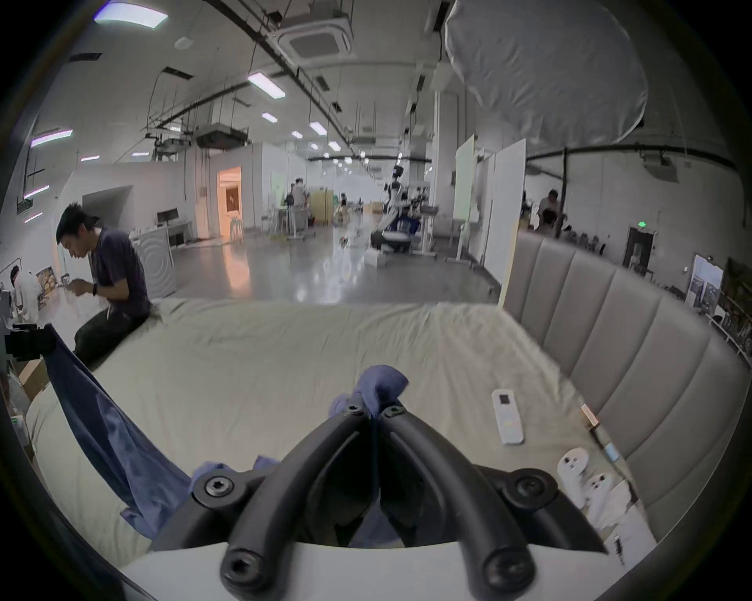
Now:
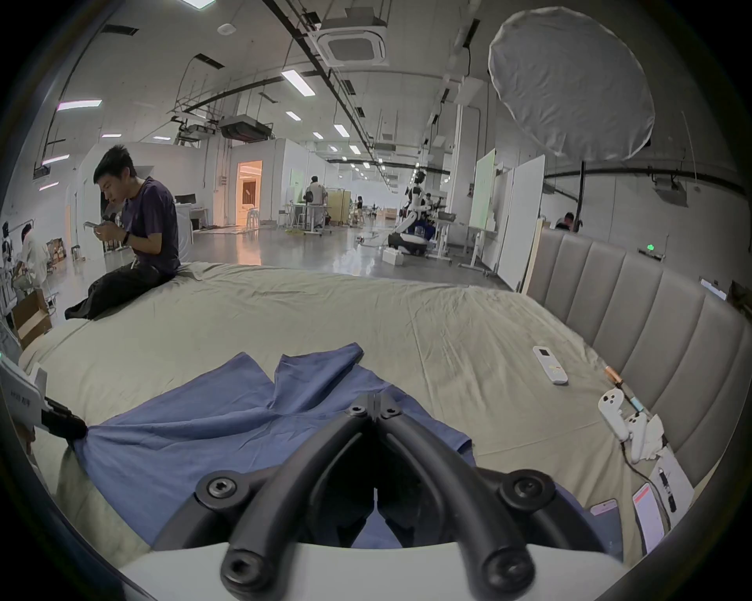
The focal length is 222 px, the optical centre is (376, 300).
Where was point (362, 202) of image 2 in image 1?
[346, 199]
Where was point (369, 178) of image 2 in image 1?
[353, 172]
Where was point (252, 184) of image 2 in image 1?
[235, 190]
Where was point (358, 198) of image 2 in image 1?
[342, 196]
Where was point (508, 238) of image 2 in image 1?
[492, 227]
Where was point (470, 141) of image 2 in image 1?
[449, 127]
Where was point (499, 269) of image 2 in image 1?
[485, 260]
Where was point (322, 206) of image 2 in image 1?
[305, 208]
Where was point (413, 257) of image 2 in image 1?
[397, 255]
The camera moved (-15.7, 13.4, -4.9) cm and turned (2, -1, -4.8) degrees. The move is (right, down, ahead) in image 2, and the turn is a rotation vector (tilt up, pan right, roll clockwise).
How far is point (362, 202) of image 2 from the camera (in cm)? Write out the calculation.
Match in image 1: (346, 199)
Lens distortion: too large to triangulate
Depth by eye ≈ 622.0 cm
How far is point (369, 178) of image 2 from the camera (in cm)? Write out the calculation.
Match in image 1: (353, 172)
Lens distortion: too large to triangulate
Depth by eye ≈ 624.9 cm
